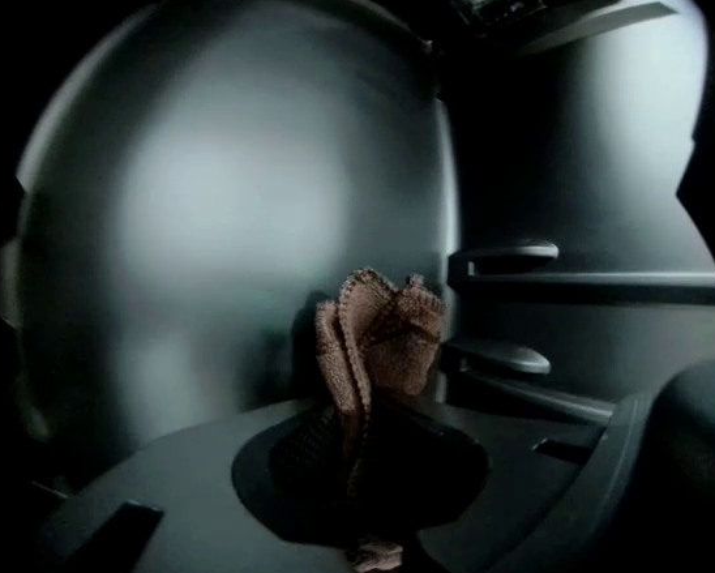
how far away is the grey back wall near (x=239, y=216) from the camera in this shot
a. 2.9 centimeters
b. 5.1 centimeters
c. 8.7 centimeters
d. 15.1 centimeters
c

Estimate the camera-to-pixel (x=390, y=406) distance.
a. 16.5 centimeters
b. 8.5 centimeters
b

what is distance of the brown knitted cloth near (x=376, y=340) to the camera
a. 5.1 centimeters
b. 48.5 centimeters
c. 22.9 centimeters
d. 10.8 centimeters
d

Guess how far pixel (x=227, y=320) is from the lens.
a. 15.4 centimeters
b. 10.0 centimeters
b

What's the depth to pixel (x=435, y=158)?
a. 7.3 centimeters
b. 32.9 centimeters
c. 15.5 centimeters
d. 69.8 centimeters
c

